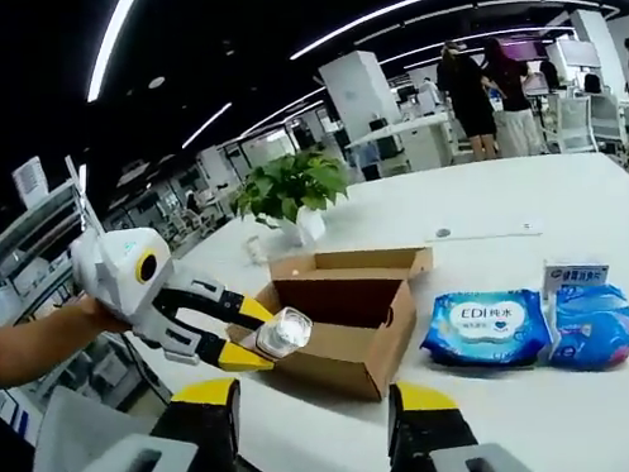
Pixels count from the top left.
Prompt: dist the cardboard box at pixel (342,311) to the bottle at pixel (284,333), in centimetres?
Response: That's roughly 29.2 cm.

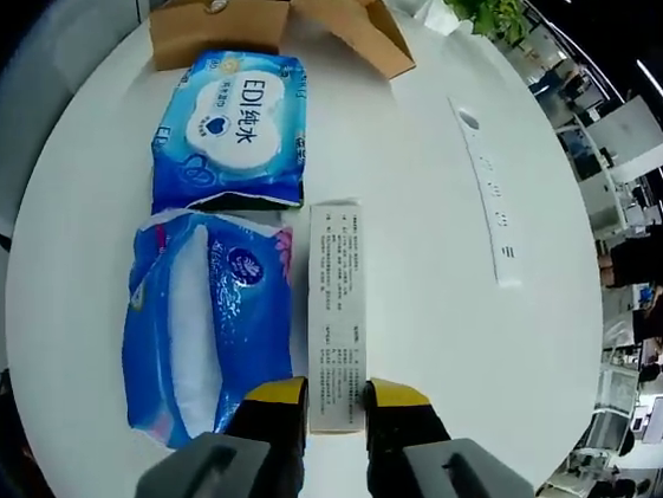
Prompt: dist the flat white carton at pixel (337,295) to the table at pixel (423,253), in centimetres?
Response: That's roughly 12.7 cm.

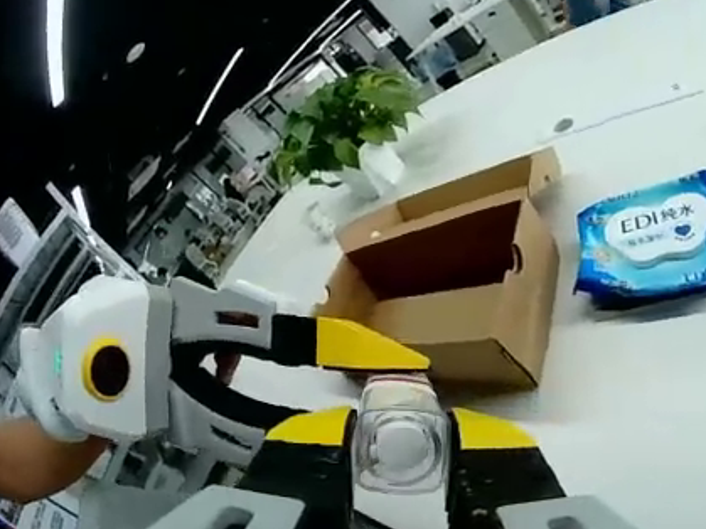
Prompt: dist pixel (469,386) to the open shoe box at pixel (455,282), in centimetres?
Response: That's roughly 15.5 cm.

